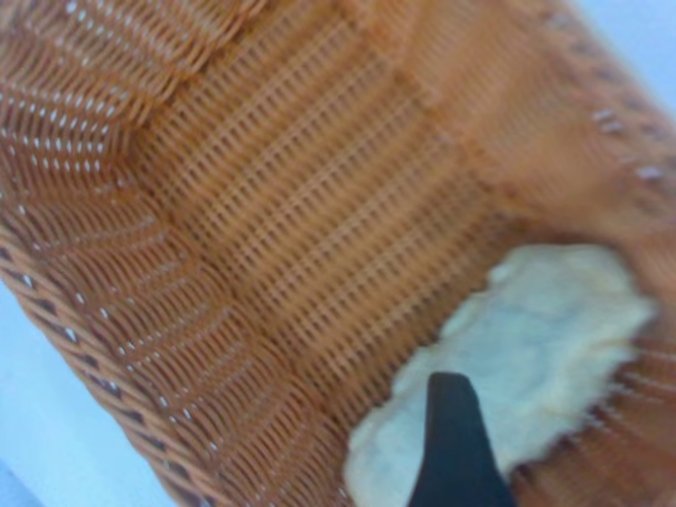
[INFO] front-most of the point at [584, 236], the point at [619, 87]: point at [619, 87]
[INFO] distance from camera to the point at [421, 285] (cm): 29.5
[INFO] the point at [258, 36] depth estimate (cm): 29.8
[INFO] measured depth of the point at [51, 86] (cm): 25.4
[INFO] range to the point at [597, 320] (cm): 23.9
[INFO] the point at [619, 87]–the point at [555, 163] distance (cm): 5.2
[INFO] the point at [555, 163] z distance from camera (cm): 24.6
